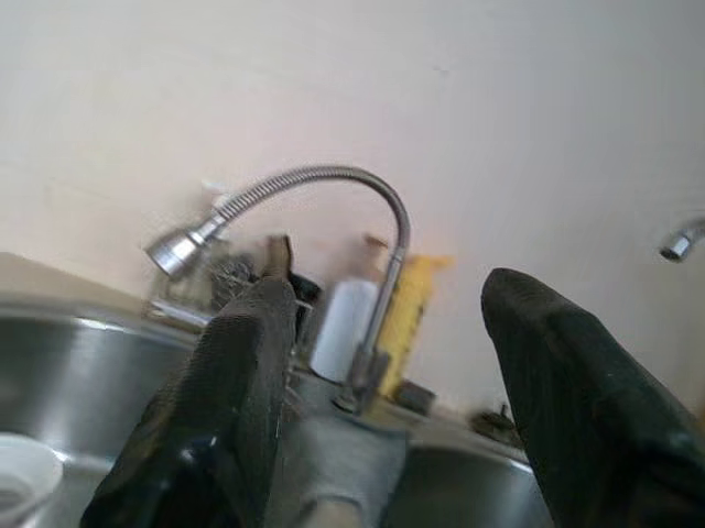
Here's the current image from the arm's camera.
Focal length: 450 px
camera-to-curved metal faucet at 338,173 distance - 44cm
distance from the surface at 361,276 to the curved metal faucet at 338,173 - 17cm
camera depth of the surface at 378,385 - 47cm
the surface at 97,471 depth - 47cm
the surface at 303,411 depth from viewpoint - 46cm
